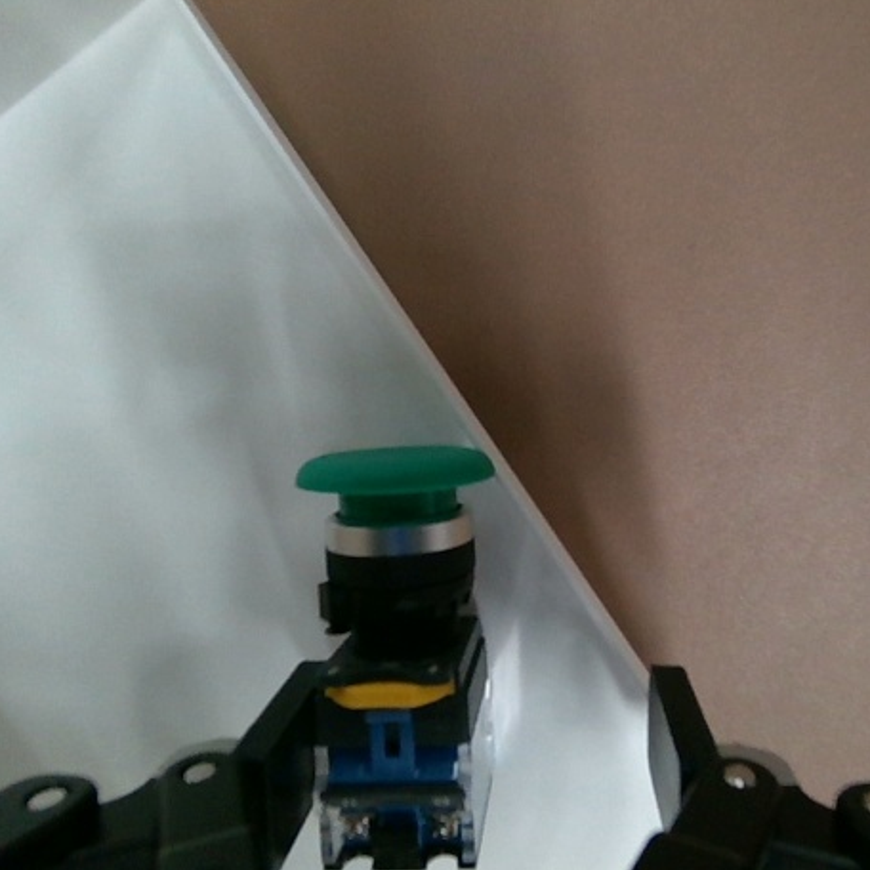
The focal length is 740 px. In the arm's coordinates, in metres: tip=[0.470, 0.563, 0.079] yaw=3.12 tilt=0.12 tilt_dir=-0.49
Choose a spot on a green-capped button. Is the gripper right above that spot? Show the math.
Green-capped button: pixel (393, 638)
Going straight down, the gripper lands at: (497, 699)
Offset right in the picture ≈ -0.015 m
Offset up in the picture ≈ 0.022 m
Picture right, in the arm's axes = (cos(yaw), sin(yaw)) = (cos(3.12), sin(3.12)) = (-1.000, 0.022)
Picture up, in the arm's axes = (-sin(yaw), cos(yaw)) = (-0.022, -1.000)
Move = offset right × picture right + offset up × picture up = -0.015 × (-1.000, 0.022) + 0.022 × (-0.022, -1.000) = (0.015, -0.022) m
Target = tip + move = (0.470, 0.563) + (0.015, -0.022) = (0.485, 0.541) m
Length of the move = √(0.015² + (-0.022)²) = 0.027 m
Lined up (within 0.02 m)? 0.027 ≥ 0.02, so no
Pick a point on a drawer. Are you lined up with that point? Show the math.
Drawer: pixel (121, 411)
Going straight down, the gripper lands at: (497, 699)
Offset right in the picture ≈ -0.091 m
Offset up in the picture ≈ 0.064 m
Picture right, in the arm's axes = (cos(yaw), sin(yaw)) = (cos(3.12), sin(3.12)) = (-1.000, 0.022)
Picture up, in the arm's axes = (-sin(yaw), cos(yaw)) = (-0.022, -1.000)
Move = offset right × picture right + offset up × picture up = -0.091 × (-1.000, 0.022) + 0.064 × (-0.022, -1.000) = (0.090, -0.066) m
Target = tip + move = (0.470, 0.563) + (0.090, -0.066) = (0.560, 0.497) m
Length of the move = √(0.090² + (-0.066)²) = 0.112 m
Lined up (within 0.02 m)? 0.112 ≥ 0.02, so no
